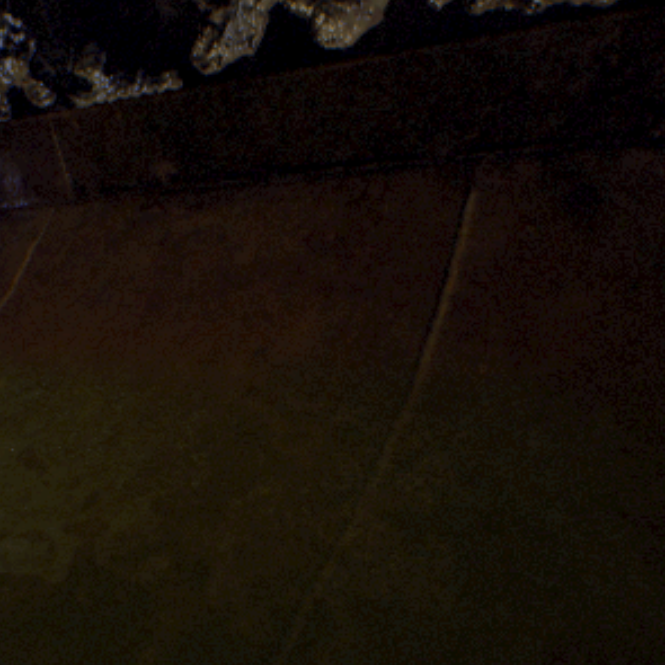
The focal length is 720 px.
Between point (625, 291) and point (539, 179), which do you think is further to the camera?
point (539, 179)

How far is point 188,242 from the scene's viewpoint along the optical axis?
1908mm

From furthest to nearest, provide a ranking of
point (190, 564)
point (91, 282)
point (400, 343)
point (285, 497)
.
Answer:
point (91, 282) → point (400, 343) → point (285, 497) → point (190, 564)

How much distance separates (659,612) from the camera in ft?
2.85

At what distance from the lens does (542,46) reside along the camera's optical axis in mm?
1696

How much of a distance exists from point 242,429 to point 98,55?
136 cm

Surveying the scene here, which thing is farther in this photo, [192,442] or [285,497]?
[192,442]

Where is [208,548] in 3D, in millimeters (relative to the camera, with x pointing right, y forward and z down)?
(-197, 1092, 344)

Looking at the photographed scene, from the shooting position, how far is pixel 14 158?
232cm

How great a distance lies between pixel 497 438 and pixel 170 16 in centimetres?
150

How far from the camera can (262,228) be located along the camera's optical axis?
6.05ft

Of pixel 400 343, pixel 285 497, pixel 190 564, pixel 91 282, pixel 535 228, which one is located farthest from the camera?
pixel 91 282

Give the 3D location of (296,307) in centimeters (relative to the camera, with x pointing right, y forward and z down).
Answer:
(-8, 163, -4)

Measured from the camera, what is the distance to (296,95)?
1923mm

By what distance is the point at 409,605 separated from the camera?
928 mm

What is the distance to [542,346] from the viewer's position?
4.47 ft

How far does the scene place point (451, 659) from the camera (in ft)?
2.75

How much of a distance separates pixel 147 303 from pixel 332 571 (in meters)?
1.01

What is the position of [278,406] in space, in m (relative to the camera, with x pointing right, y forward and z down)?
(-0.11, 1.41, 0.15)

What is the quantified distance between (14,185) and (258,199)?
95 cm

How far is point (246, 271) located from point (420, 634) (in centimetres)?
108

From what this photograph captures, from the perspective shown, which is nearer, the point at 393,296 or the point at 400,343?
the point at 400,343

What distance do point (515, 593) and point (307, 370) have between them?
26.8 inches
